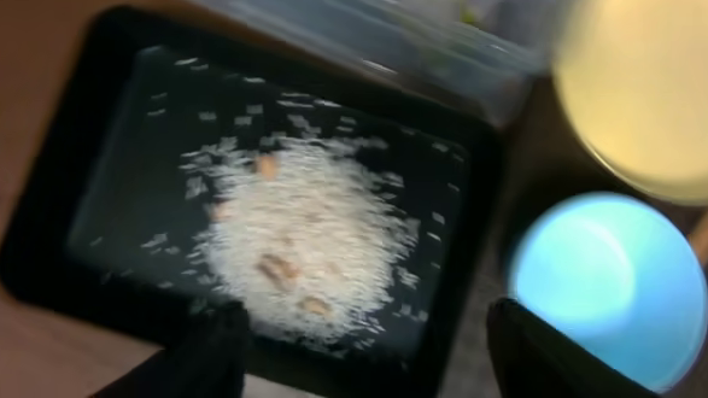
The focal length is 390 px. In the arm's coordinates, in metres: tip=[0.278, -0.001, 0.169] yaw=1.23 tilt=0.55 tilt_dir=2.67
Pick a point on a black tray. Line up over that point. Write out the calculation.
Black tray: pixel (101, 199)
Where the gripper would land: (344, 254)
Error right in the image ≈ -0.165 m
Error up in the image ≈ 0.036 m
Image right, in the arm's axes = (cos(yaw), sin(yaw)) = (cos(1.23), sin(1.23)) = (0.334, 0.942)
Image up, in the arm's axes = (-sin(yaw), cos(yaw)) = (-0.942, 0.334)
Move = error right × image right + error up × image up = -0.165 × (0.334, 0.942) + 0.036 × (-0.942, 0.334) = (-0.089, -0.143) m
New position = tip + move = (0.278, -0.001) + (-0.089, -0.143) = (0.189, -0.144) m
Length of the move = √((-0.089)² + (-0.143)²) = 0.168 m
Lined up before the move (within 0.02 m)? 0.168 ≥ 0.02, so no
